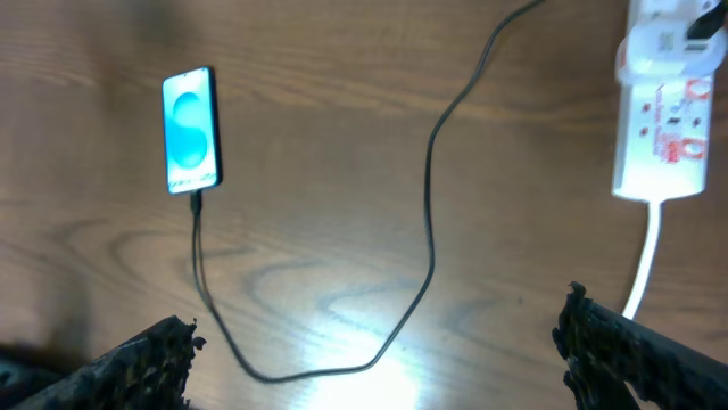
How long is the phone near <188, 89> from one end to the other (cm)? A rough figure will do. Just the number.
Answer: 16
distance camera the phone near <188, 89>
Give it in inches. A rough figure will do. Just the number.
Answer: 19
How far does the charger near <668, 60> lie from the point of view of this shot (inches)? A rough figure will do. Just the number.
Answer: 12
